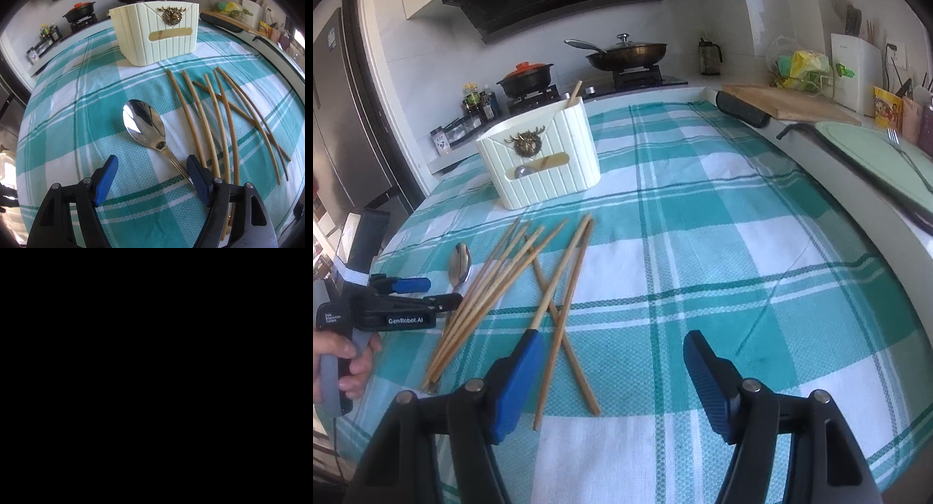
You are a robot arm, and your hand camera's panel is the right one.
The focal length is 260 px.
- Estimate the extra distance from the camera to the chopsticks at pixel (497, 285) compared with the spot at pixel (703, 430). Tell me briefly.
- I'd say 12.9cm.
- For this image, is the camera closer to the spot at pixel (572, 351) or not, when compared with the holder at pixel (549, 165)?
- yes
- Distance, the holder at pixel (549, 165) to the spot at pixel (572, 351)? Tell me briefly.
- Approximately 25.9cm.
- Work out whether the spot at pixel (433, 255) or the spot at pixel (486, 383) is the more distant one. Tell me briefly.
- That's the spot at pixel (433, 255).
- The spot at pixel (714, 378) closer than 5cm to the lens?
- no
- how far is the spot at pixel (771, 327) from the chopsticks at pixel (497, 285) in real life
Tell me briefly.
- Approximately 26.1cm.
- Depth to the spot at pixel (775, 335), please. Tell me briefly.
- Somewhere near 15.9cm.
